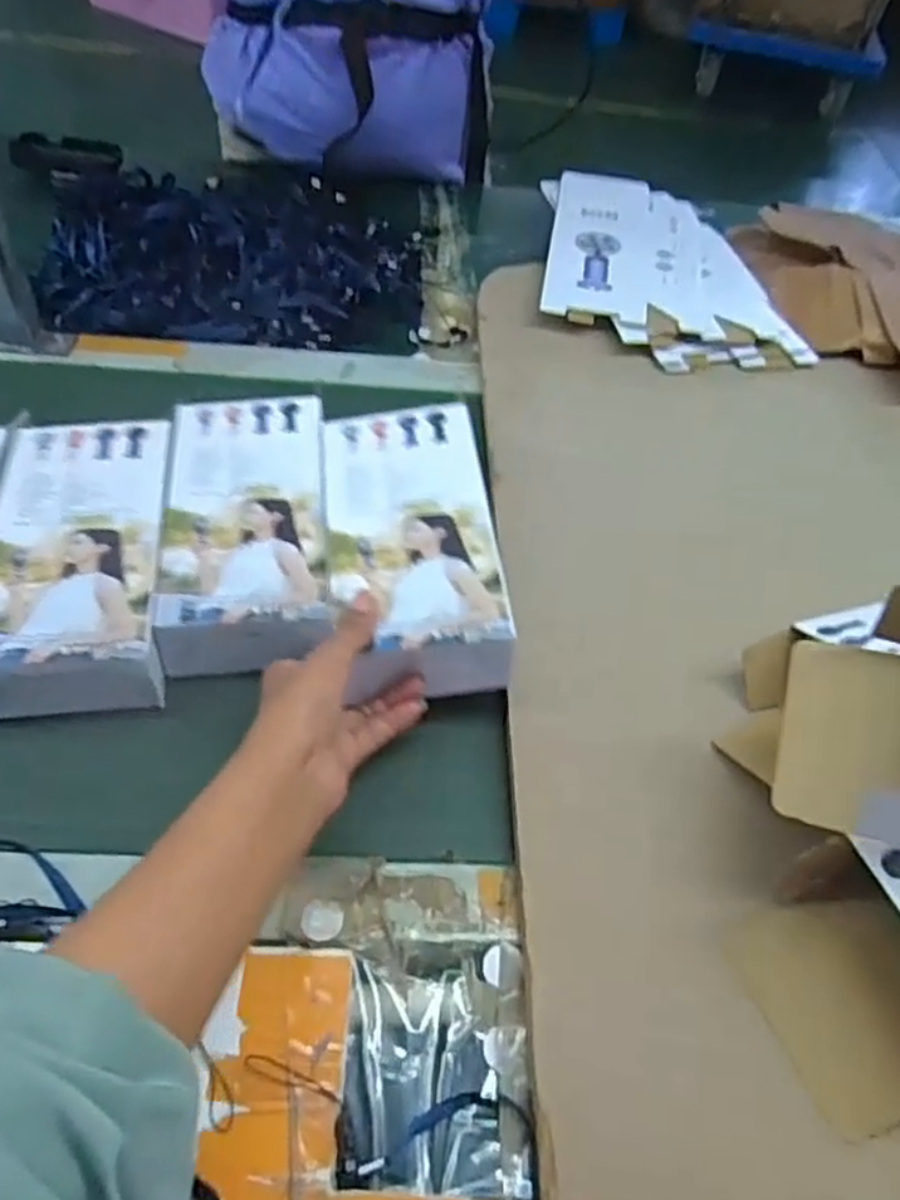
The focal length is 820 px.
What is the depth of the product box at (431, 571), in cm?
49.6
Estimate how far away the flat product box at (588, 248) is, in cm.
80.4
